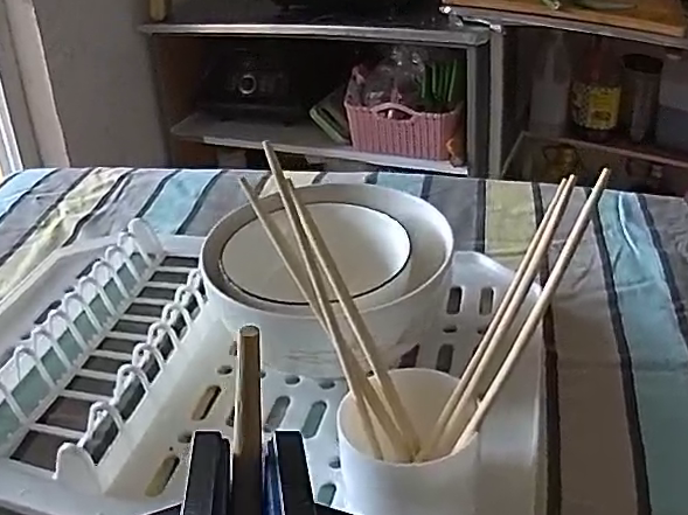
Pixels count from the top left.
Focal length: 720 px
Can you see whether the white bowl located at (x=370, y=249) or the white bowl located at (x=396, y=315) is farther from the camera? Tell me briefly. Probably the white bowl located at (x=370, y=249).
